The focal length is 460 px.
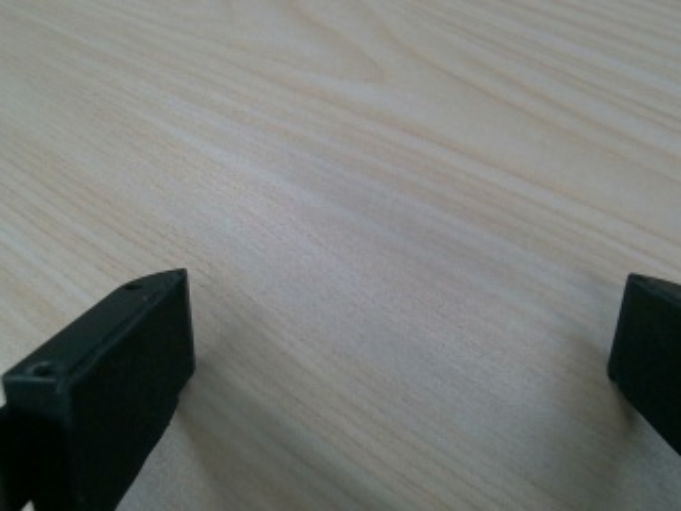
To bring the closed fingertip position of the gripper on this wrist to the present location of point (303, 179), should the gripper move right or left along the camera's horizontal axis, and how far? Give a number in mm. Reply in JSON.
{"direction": "left", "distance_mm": 22}

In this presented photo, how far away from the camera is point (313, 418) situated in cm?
9.6

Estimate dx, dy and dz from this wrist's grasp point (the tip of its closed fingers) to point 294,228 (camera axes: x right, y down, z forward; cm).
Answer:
(-2.4, -1.3, 0.5)

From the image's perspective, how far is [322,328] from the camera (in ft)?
0.345

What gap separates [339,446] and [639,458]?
61 millimetres

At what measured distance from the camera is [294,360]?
0.102m

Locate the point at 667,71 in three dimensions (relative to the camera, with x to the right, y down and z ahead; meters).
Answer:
(0.102, -0.057, 0.140)

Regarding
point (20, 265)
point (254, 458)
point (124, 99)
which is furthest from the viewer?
point (124, 99)

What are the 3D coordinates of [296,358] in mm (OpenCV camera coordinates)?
(-10, 23, 102)

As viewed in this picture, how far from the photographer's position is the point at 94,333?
0.062 meters

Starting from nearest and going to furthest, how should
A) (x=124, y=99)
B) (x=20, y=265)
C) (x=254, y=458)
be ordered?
(x=254, y=458)
(x=20, y=265)
(x=124, y=99)

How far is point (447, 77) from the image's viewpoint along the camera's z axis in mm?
140

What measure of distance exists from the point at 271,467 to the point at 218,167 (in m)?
0.077

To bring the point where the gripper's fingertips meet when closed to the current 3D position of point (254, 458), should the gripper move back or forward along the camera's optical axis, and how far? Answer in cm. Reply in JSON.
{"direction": "back", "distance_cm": 1.9}

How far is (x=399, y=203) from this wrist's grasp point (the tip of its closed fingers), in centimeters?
2.2

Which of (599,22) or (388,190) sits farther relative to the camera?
(599,22)

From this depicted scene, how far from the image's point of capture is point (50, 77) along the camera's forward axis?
142mm

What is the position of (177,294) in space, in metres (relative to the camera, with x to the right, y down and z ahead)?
(-0.027, 0.006, 0.077)

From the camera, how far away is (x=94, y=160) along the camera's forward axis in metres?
0.128

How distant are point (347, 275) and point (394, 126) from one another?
0.048 m

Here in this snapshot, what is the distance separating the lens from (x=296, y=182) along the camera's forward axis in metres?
0.123

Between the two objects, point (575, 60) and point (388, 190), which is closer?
point (388, 190)

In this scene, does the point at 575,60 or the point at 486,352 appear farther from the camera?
the point at 575,60

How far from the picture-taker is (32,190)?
0.405 feet

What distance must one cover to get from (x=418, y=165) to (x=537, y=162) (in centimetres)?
3.3

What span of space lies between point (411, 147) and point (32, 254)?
0.100 m

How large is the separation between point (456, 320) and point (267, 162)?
6.5 cm
